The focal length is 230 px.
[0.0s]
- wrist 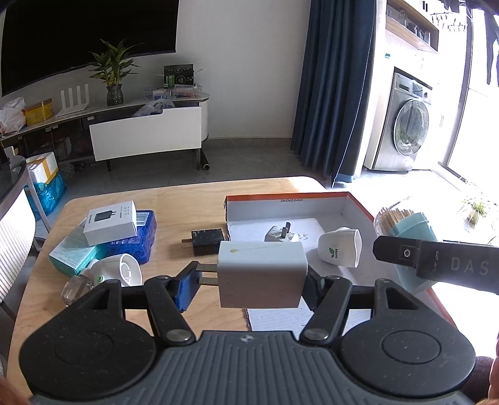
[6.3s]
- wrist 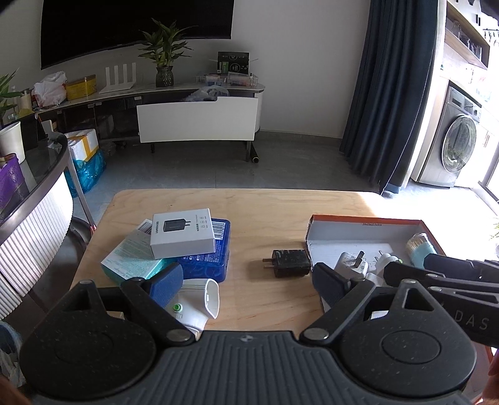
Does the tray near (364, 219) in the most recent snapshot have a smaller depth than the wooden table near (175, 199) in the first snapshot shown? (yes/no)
yes
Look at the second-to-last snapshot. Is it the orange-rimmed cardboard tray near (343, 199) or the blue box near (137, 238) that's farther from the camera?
orange-rimmed cardboard tray
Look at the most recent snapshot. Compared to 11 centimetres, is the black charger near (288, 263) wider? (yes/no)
no
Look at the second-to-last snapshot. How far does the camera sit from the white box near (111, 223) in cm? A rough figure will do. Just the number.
26
